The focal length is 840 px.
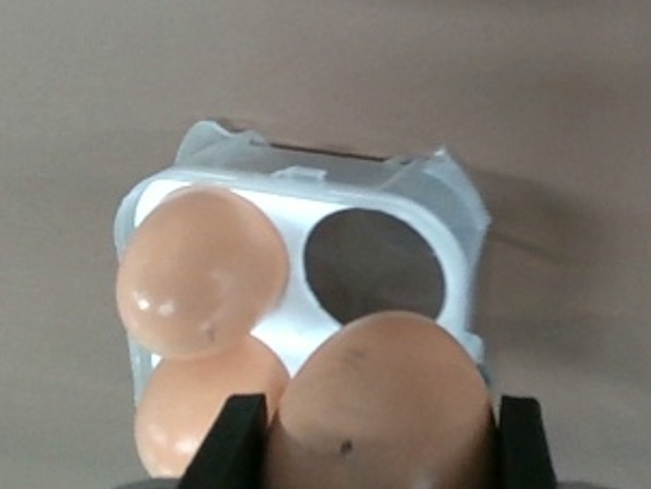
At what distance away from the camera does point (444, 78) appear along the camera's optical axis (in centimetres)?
22.7

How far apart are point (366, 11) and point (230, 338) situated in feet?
0.312

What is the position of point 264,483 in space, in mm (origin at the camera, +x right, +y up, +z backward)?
(-10, -40, -150)

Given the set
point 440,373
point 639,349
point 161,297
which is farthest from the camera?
point 639,349

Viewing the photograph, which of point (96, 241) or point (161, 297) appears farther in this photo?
point (96, 241)

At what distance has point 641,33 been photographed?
0.662 ft

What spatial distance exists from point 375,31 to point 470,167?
0.155 feet

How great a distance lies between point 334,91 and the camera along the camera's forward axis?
0.242 metres

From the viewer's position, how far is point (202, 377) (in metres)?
0.241

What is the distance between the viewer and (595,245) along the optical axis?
23.3cm

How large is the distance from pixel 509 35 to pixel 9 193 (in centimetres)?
18.4

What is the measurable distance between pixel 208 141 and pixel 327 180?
0.176 ft

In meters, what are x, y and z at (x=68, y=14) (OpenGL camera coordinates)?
(-0.079, 0.071, -0.263)

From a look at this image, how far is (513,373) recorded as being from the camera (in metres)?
0.262

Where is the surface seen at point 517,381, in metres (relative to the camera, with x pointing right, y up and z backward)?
(0.061, -0.043, -0.263)

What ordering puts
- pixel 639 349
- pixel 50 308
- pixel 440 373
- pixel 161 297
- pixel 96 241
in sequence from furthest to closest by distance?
pixel 50 308, pixel 96 241, pixel 639 349, pixel 161 297, pixel 440 373

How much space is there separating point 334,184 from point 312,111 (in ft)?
0.116

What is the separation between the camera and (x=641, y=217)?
224 mm

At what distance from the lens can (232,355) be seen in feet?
0.793

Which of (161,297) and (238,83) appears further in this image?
(238,83)

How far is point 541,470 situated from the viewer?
0.132 metres

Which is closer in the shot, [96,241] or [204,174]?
[204,174]
